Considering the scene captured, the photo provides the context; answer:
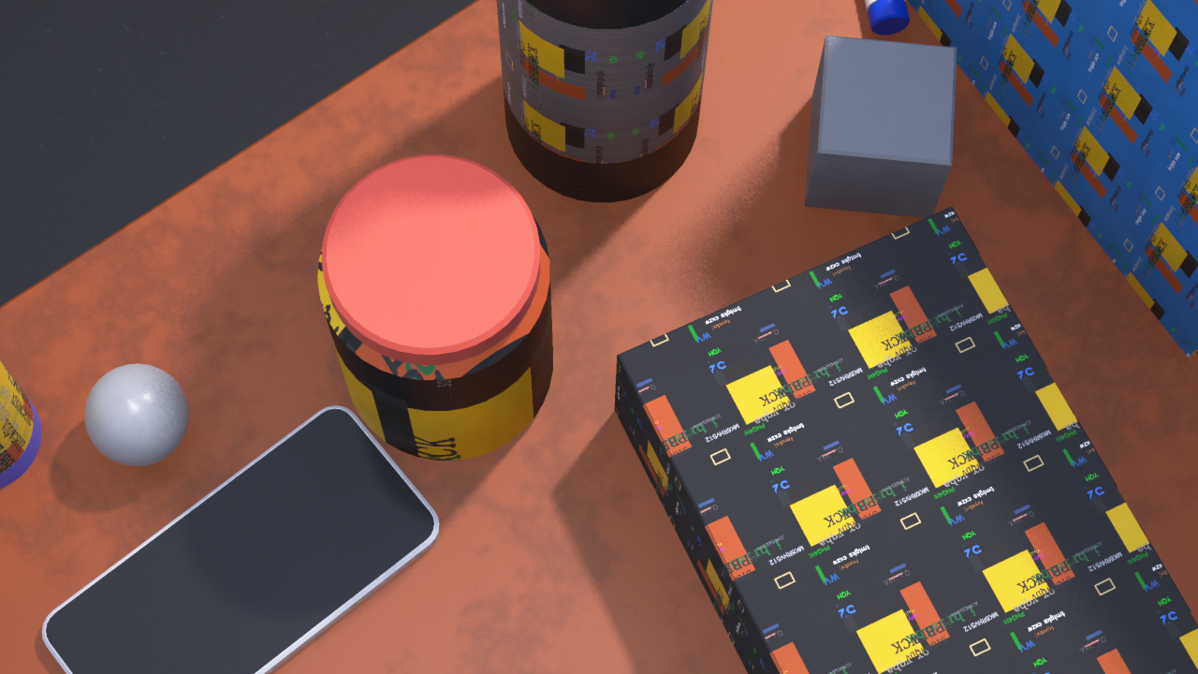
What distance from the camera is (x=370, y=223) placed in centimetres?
78.4

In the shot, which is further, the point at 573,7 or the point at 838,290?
the point at 838,290

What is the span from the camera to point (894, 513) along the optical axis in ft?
2.638

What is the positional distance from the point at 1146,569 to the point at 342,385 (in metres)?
0.343

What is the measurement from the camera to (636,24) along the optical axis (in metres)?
0.781

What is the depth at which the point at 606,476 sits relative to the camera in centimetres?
88.0

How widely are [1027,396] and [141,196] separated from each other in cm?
95.3

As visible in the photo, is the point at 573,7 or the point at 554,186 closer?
the point at 573,7

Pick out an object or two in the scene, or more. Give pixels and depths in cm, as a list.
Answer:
- jar [439, 306]: 77.2 cm
- cube [881, 126]: 87.8 cm

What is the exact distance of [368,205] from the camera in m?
0.787

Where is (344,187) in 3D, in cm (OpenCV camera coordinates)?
(-11.4, -6.7, 92.8)

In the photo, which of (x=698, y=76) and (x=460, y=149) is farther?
(x=460, y=149)

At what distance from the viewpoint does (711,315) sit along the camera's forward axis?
833mm

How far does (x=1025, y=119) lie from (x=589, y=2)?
25.0 centimetres

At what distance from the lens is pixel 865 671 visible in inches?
30.77

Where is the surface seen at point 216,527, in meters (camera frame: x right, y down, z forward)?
(-0.159, 0.079, 0.862)

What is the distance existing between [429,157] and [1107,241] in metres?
0.313

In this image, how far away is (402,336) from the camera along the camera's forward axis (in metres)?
0.768
